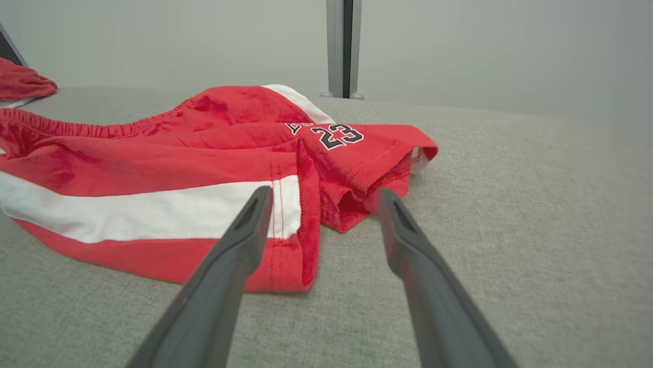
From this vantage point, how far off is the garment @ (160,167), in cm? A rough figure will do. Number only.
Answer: 18
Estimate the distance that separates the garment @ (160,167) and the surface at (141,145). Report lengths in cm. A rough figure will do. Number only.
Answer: 3
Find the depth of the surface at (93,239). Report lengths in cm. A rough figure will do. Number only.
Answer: 18
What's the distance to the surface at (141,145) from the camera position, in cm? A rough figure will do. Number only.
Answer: 19
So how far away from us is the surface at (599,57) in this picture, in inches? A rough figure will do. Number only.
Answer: 19
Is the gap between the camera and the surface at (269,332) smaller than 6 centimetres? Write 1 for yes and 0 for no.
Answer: 0
